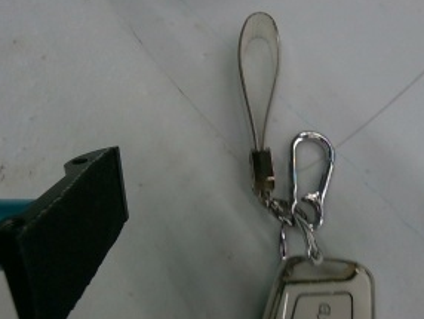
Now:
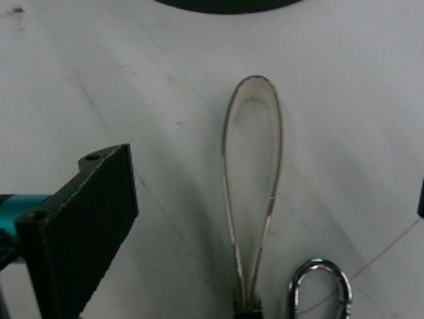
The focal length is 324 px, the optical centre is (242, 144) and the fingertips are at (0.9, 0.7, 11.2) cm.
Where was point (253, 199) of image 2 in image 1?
[260, 99]
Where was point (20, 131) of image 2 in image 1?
[90, 62]
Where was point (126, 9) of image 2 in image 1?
out of view
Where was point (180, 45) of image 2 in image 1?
[203, 4]
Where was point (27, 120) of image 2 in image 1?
[95, 55]
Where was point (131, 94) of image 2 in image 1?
[169, 36]
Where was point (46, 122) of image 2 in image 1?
[109, 56]
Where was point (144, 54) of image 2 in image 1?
[177, 11]
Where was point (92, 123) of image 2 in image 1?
[142, 56]
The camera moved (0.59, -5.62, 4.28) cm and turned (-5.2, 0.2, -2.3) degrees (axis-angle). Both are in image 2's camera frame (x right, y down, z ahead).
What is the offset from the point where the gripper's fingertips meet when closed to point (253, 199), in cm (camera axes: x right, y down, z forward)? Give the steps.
Match in image 1: (260, 99)
Lens distortion: small
Corrected for the turn = (260, 99) rotated by (5.2, -0.2, 2.3) degrees = (262, 69)
Parallax in y = 69 - 199 = -130 px
Pixels from centre = 69 - 144 = -75 px
Depth = (focal length * move down - pixels from centre * move ahead) / parallax = (324 * (-5.62) - (-75) * 4.28) / (-130) = (-1820.88 - (-321)) / (-130) = -1499.88 / (-130) = 11.5 cm
Right of the camera = (x - centre x) * depth / focal length = (253 - 242) * 11.5 / 324 = 0.4 cm
Down from the camera = (y - centre y) * depth / focal length = (199 - 144) * 11.5 / 324 = 2.0 cm
Offset = (right, down, depth) - fingertips = (0.4, 2.0, 11.5) - (0.9, 0.7, 11.2) = (-0.5, 1.3, 0.3) cm
Between the fingers? maybe
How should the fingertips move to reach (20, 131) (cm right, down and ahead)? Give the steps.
Match in image 1: (90, 62)
Lens distortion: small
Corrected for the turn = (90, 62) rotated by (5.2, -0.2, 2.3) degrees = (88, 23)
Parallax in y = 23 - 131 = -108 px
Pixels from centre = 23 - 144 = -121 px
Depth = (focal length * move down - pixels from centre * move ahead) / parallax = (324 * (-5.62) - (-121) * 4.28) / (-108) = (-1820.88 - (-517.88)) / (-108) = -1303 / (-108) = 12.1 cm
Right of the camera: about -8.5 cm
Down from the camera: about -0.5 cm
Offset = (right, down, depth) - fingertips = (-8.5, -0.5, 12.1) - (0.9, 0.7, 11.2) = (-9.4, -1.2, 0.9) cm
Between the fingers? no
